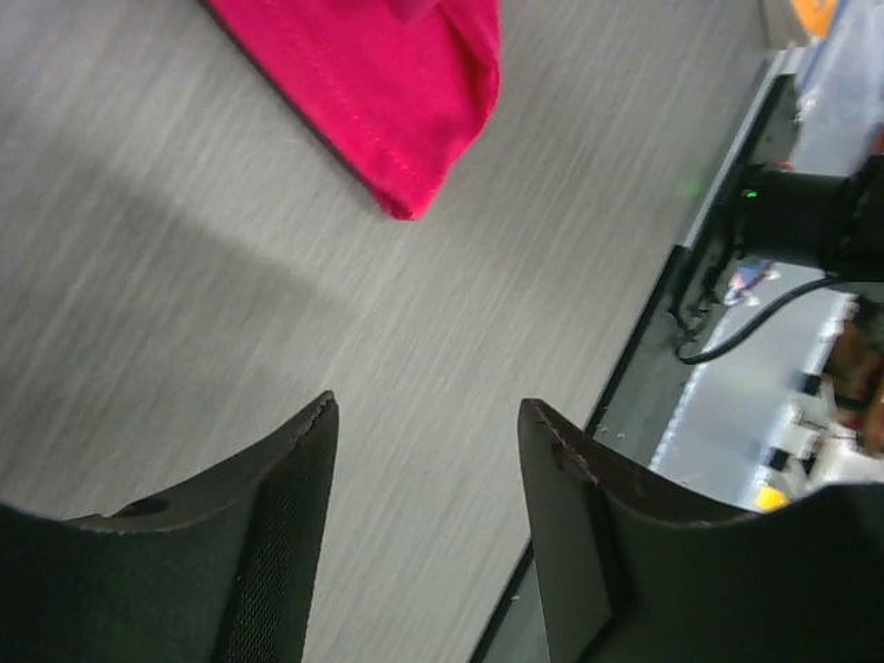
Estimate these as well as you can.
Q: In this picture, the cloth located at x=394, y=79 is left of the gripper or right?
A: left
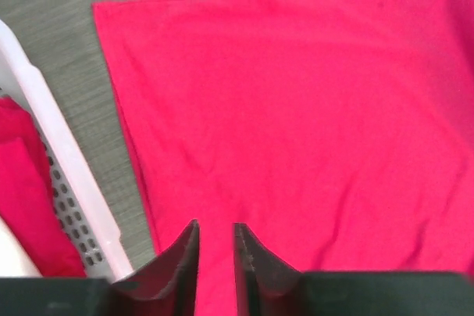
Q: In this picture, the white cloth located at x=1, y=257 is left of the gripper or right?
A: left
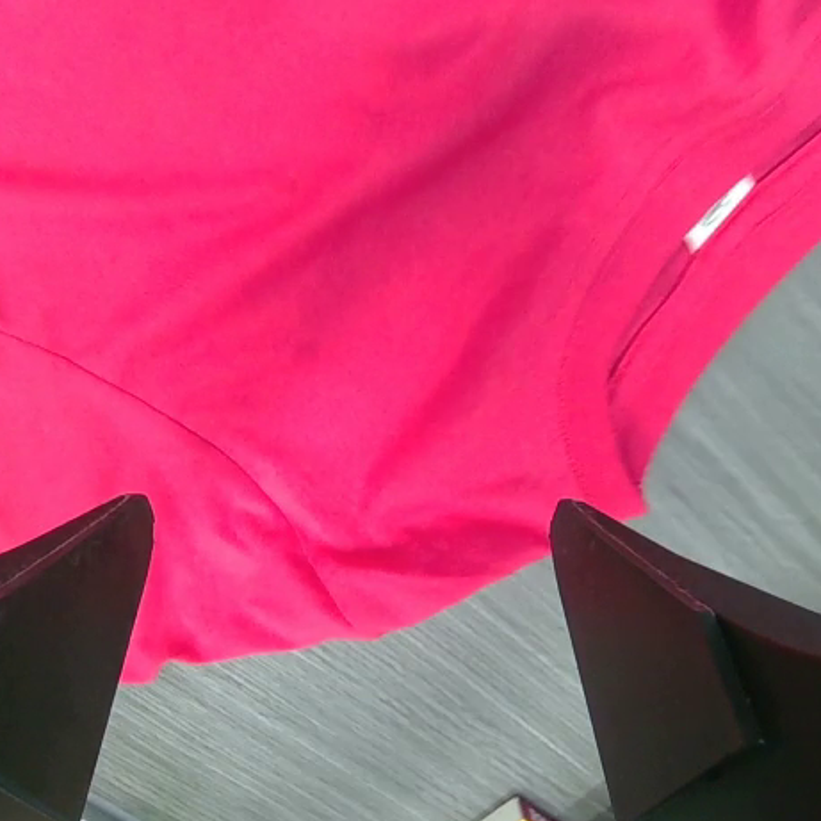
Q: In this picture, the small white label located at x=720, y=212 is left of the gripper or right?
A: right
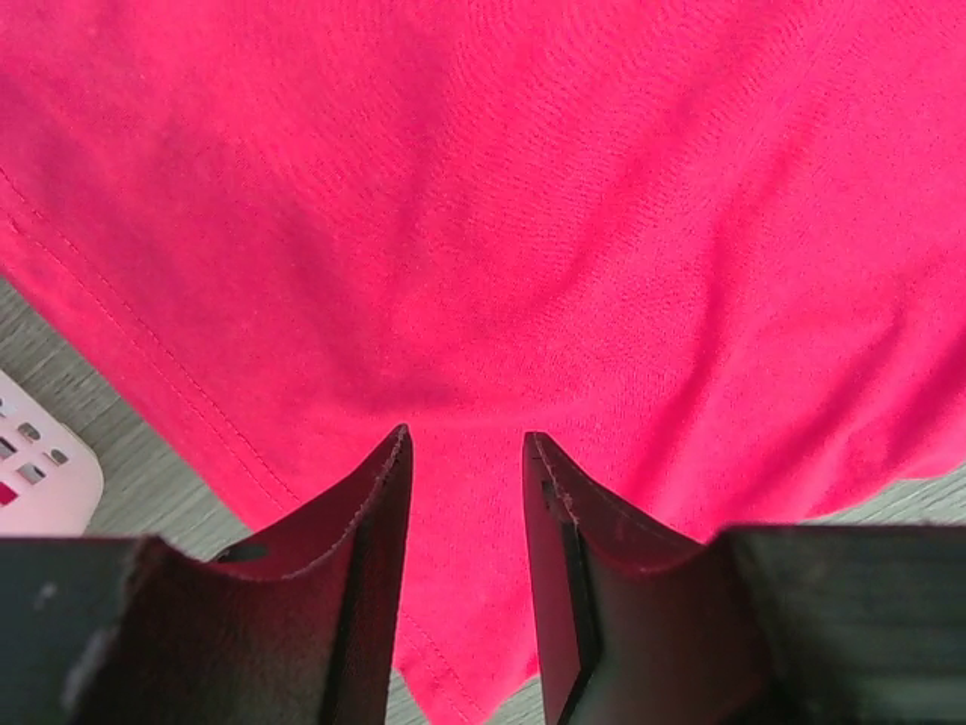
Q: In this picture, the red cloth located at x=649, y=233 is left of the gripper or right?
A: right
